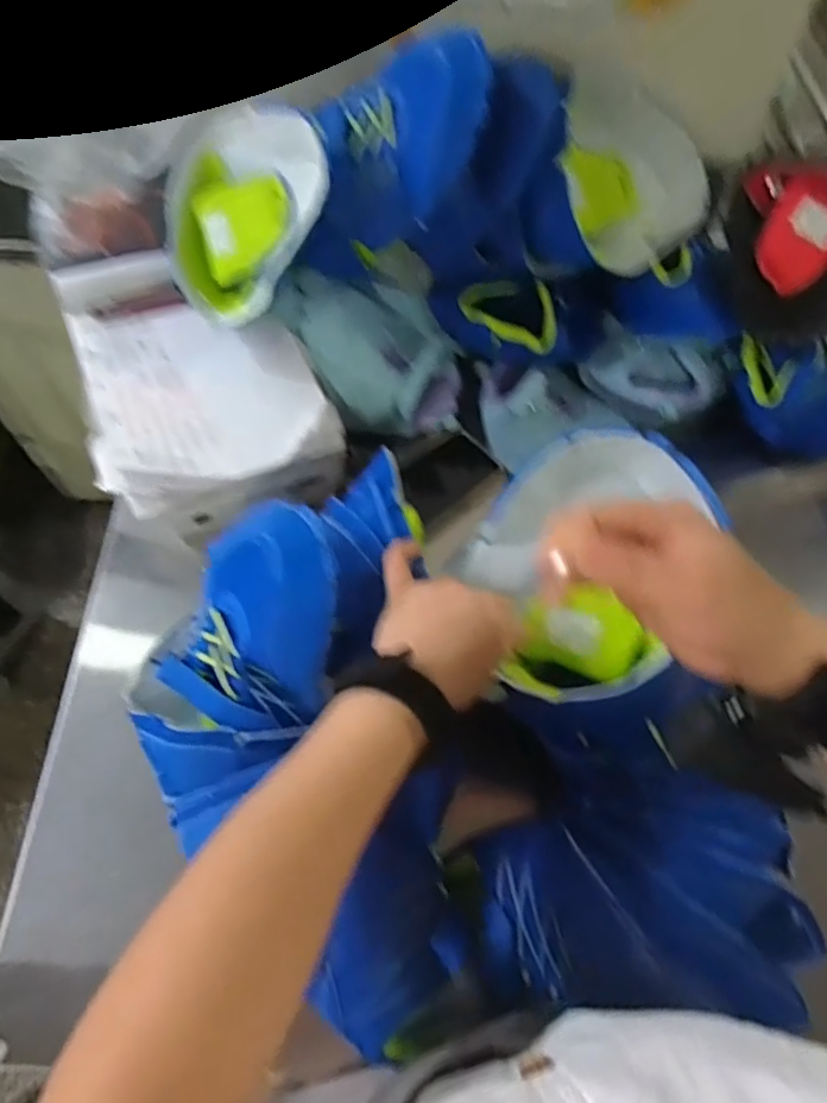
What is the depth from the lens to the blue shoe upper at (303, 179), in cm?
57.0
